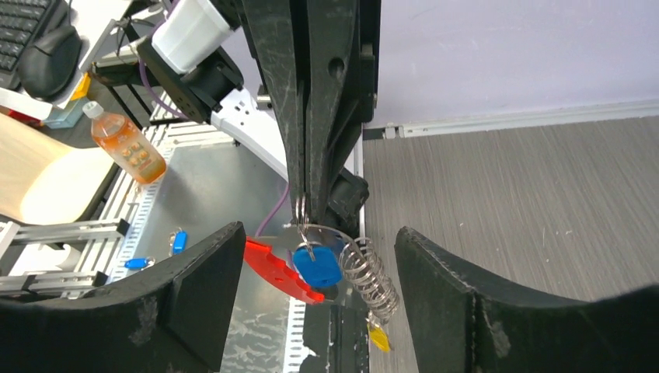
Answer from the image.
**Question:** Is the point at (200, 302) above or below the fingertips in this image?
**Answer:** In the image, the point at (200, 302) is below the fingertips.

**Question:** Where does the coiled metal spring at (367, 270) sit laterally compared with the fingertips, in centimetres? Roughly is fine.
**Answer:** For the coiled metal spring at (367, 270): 3 centimetres to the right.

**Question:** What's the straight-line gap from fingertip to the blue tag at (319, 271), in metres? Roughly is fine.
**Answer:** 0.04 metres.

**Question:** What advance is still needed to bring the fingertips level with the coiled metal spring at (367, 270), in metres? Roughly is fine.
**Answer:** The coiled metal spring at (367, 270) is 0.01 metres ahead.

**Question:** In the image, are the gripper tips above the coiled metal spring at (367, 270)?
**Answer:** Yes.

